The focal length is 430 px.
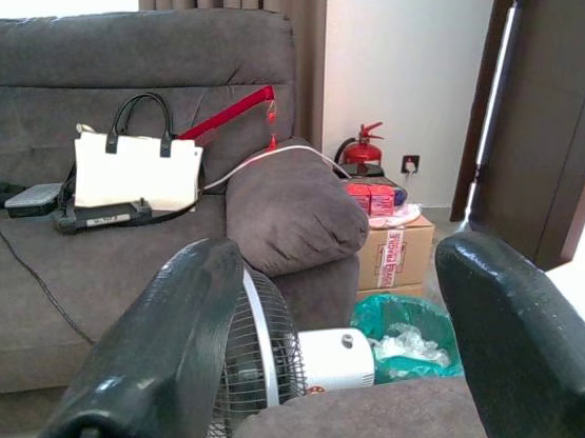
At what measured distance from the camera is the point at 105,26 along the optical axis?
1.161 m

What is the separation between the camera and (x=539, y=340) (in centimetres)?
6.2

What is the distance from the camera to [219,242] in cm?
9.5

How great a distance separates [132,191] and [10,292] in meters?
0.338

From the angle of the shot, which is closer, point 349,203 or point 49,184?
point 349,203

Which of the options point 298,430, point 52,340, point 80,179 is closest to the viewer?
point 298,430

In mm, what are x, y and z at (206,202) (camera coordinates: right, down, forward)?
(-228, -43, 1127)

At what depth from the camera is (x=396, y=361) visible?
85.1 cm

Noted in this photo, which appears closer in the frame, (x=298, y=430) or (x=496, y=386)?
(x=496, y=386)

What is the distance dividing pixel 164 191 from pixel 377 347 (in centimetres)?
63.8

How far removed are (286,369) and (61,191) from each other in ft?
2.586

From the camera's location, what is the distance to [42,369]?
80.5 centimetres

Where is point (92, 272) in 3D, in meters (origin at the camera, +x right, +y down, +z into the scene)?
(-0.390, 0.104, 0.833)

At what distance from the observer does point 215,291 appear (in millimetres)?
79

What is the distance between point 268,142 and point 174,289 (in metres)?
1.151

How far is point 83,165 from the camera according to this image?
1.025 meters

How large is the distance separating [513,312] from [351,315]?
879 mm

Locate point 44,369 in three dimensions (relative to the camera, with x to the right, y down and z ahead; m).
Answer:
(-0.465, 0.282, 0.806)

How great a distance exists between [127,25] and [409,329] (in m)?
1.096

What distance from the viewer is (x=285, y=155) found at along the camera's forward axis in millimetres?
1115

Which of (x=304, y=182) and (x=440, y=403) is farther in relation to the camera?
(x=304, y=182)

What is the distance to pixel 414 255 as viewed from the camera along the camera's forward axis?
1101mm

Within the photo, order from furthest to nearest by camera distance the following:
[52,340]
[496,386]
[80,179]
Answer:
1. [80,179]
2. [52,340]
3. [496,386]
